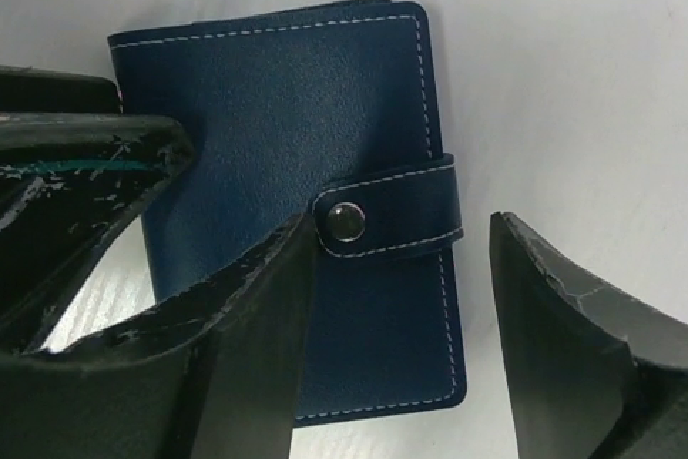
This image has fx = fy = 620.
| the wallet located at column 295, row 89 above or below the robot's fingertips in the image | above |
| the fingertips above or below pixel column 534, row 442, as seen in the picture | above |
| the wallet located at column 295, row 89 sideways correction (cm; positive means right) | -3 |
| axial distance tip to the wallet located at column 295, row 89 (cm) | 3 |
